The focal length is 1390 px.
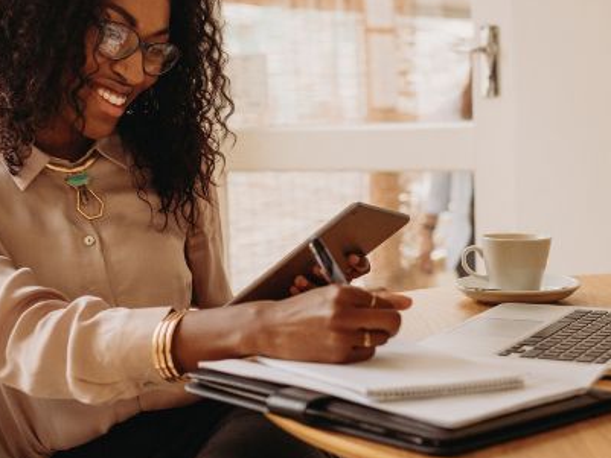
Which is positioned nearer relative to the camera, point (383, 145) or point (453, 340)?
point (453, 340)

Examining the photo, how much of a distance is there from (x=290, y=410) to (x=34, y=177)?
0.65 meters

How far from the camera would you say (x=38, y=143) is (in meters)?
1.73

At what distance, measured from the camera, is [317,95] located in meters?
3.17

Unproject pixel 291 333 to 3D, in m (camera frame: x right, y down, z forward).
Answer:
(-0.01, 0.10, 1.28)

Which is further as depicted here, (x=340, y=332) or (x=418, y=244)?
(x=418, y=244)

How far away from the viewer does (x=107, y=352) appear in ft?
4.60

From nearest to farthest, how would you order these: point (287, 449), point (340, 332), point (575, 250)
1. point (340, 332)
2. point (287, 449)
3. point (575, 250)

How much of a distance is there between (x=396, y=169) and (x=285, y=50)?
0.38 metres

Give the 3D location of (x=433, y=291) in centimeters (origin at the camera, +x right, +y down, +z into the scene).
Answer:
(16, 8, 180)

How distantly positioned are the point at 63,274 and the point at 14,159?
0.50 feet

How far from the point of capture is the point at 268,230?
3.30 meters

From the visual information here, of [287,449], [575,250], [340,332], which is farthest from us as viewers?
[575,250]

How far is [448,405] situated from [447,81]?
1989mm

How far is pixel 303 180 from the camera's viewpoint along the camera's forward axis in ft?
10.6

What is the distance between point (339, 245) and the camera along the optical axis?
1448 mm

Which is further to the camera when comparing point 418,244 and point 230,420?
point 418,244

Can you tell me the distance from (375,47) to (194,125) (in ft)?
4.27

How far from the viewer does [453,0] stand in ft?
9.89

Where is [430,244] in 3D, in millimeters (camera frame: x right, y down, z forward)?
(279, 34, 3119)

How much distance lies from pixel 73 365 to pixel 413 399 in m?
0.42

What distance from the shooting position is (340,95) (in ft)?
10.3

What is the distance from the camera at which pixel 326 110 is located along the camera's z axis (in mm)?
3172
